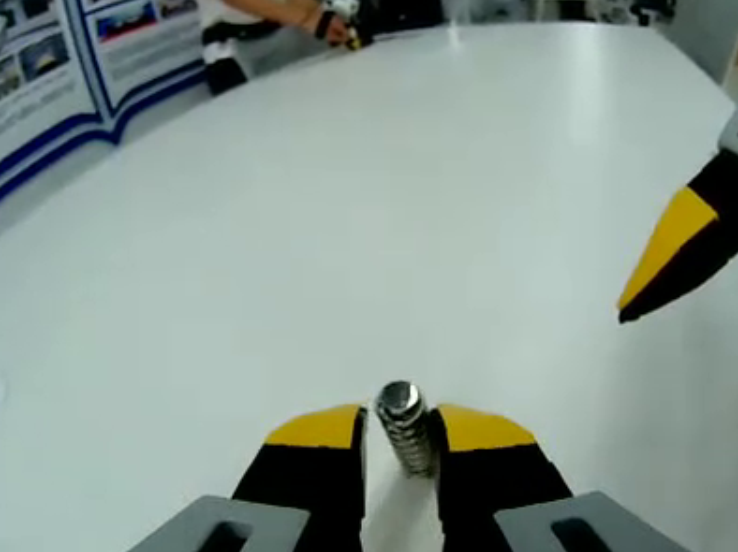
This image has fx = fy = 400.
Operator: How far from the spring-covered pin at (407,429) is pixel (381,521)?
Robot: Around 0.054 m
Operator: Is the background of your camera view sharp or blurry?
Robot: Somewhat blurry
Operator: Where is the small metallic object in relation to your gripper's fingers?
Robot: It is between the two yellow and black fingers of your gripper.
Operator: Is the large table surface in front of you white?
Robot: Yes, the table surface is white.
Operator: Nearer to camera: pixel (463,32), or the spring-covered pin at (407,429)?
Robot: The spring-covered pin at (407,429)
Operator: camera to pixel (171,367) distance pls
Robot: Around 0.222 m
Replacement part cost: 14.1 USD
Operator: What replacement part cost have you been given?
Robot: 14.1 USD
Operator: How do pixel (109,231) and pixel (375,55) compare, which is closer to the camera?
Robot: Pixel (109,231)
